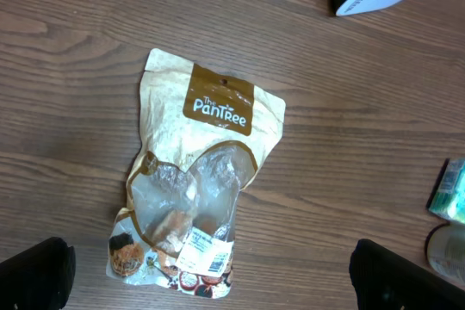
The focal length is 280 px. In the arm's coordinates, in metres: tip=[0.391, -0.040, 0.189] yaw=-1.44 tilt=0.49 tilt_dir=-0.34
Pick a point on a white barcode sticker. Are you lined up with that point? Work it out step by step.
White barcode sticker: pixel (205, 253)
Where the gripper would land: (158, 186)
Gap right in the image: about 0.043 m
Gap up in the image: about -0.063 m
Image right, in the arm's axes = (cos(yaw), sin(yaw)) = (cos(-1.44), sin(-1.44)) = (0.130, -0.991)
Image up, in the arm's axes = (-sin(yaw), cos(yaw)) = (0.991, 0.130)
Move = gap right * image right + gap up * image up = 0.043 * (0.130, -0.991) + (-0.063) * (0.991, 0.130) = (-0.057, -0.051) m
Target = tip + move = (0.391, -0.040) + (-0.057, -0.051) = (0.334, -0.091) m
Distance to move = sqrt((-0.057)^2 + (-0.051)^2) = 0.076 m
Lined up (within 0.02 m)? 0.076 >= 0.02, so no
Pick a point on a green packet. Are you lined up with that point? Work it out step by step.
Green packet: pixel (454, 206)
Where the gripper would land: (158, 186)
Gap right in the image: about 0.359 m
Gap up in the image: about -0.032 m
Image right, in the arm's axes = (cos(yaw), sin(yaw)) = (cos(-1.44), sin(-1.44)) = (0.130, -0.991)
Image up, in the arm's axes = (-sin(yaw), cos(yaw)) = (0.991, 0.130)
Move = gap right * image right + gap up * image up = 0.359 * (0.130, -0.991) + (-0.032) * (0.991, 0.130) = (0.015, -0.360) m
Target = tip + move = (0.391, -0.040) + (0.015, -0.360) = (0.406, -0.400) m
Distance to move = sqrt(0.015^2 + (-0.360)^2) = 0.360 m
Lined up (within 0.02 m)? 0.360 >= 0.02, so no
